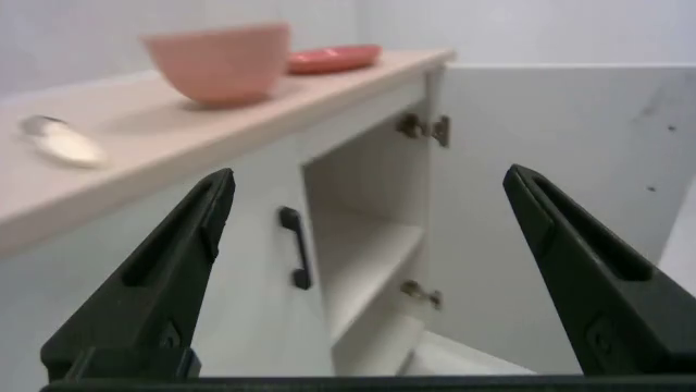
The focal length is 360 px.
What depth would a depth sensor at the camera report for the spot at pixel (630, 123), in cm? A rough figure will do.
55 centimeters
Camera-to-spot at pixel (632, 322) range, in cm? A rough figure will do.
7 centimeters
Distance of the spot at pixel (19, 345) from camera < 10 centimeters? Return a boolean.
False
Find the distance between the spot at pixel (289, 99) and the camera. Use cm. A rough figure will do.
39 centimeters
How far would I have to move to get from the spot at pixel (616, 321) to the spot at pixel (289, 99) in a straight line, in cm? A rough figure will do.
36 centimeters
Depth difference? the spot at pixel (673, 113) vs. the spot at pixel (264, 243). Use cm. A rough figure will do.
16 centimeters
